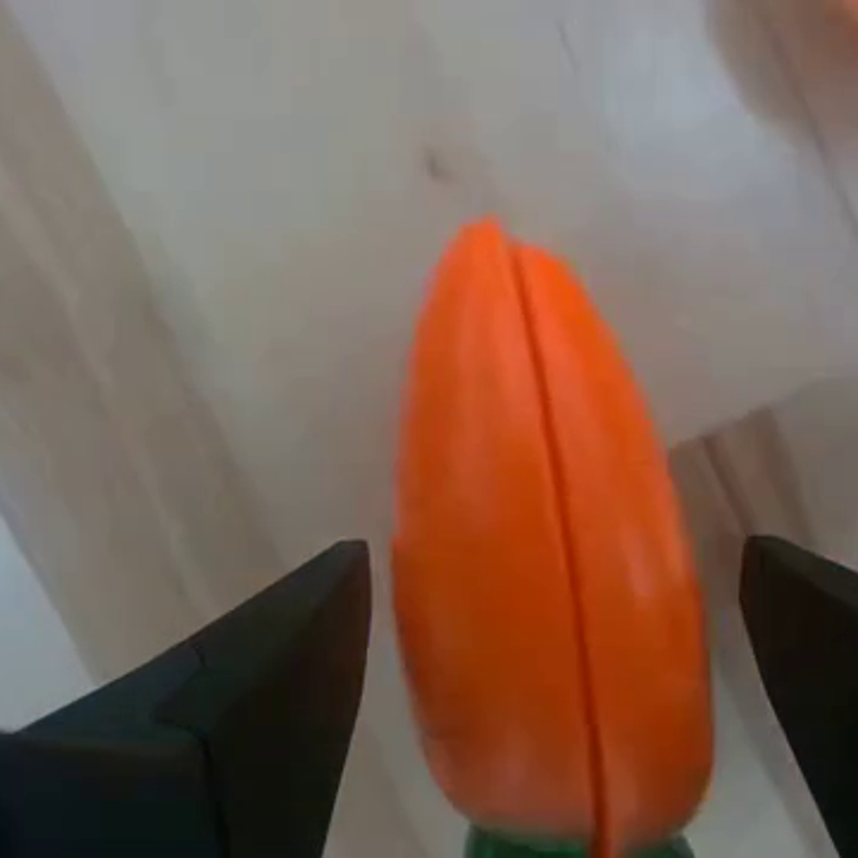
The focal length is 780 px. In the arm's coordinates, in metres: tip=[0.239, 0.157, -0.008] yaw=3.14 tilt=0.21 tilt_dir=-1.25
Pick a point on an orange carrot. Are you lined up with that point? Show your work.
Orange carrot: pixel (549, 606)
Where the gripper would land: (558, 565)
Error right in the image ≈ -0.001 m
Error up in the image ≈ 0.005 m, ignoring height (the point only appears below the landing spot because of the viewpoint)
Image right, in the arm's axes = (cos(yaw), sin(yaw)) = (cos(3.14), sin(3.14)) = (-1.000, 0.002)
Image up, in the arm's axes = (-sin(yaw), cos(yaw)) = (-0.002, -1.000)
Move = error right × image right + error up × image up = -0.001 × (-1.000, 0.002) + 0.005 × (-0.002, -1.000) = (0.001, -0.005) m
Target = tip + move = (0.239, 0.157) + (0.001, -0.005) = (0.240, 0.152) m
Length of the move = √(0.001² + (-0.005)²) = 0.005 m
Lined up (within 0.02 m)? 0.005 < 0.02, so yes
